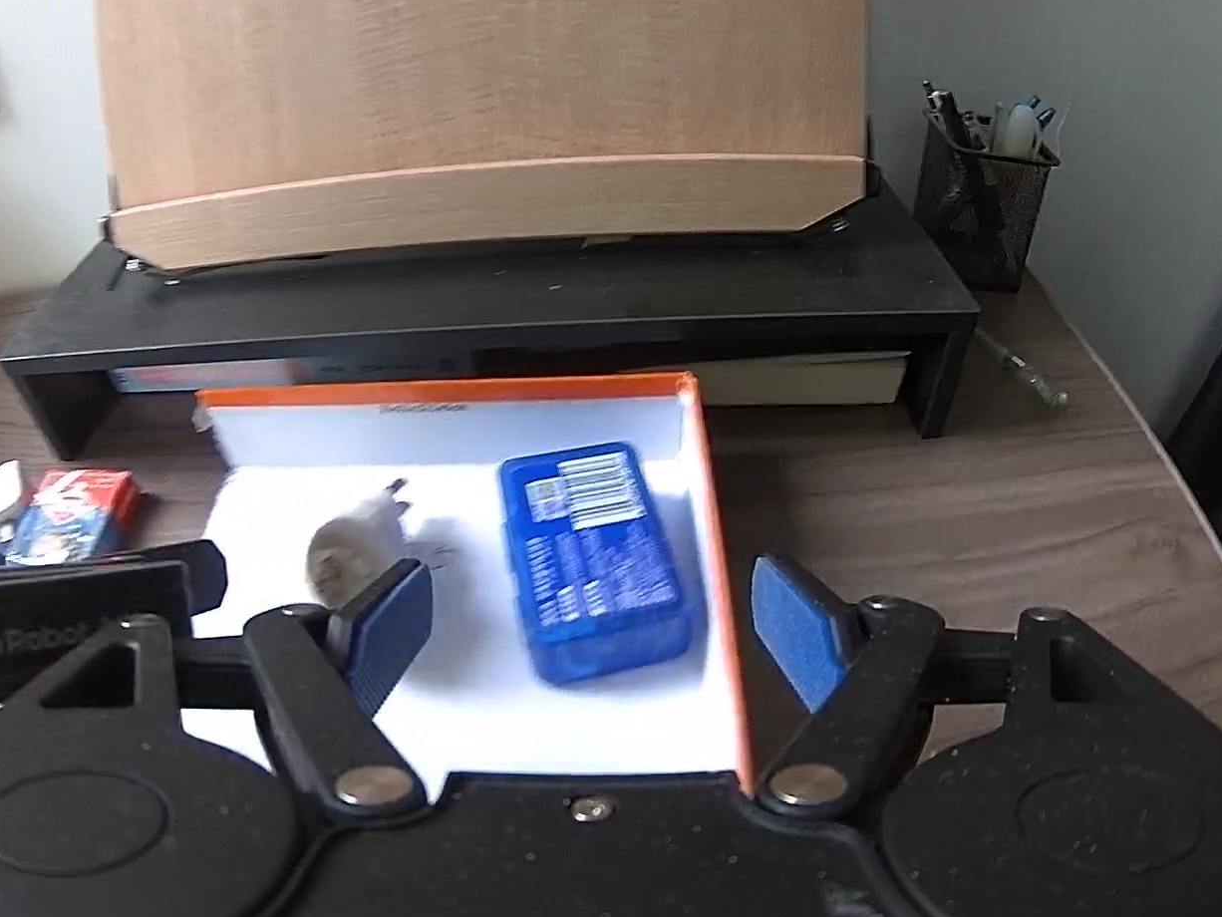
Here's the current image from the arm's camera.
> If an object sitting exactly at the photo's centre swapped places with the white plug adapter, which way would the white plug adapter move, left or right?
right
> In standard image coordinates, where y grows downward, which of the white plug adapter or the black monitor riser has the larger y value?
the white plug adapter
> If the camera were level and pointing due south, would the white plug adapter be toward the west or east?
east
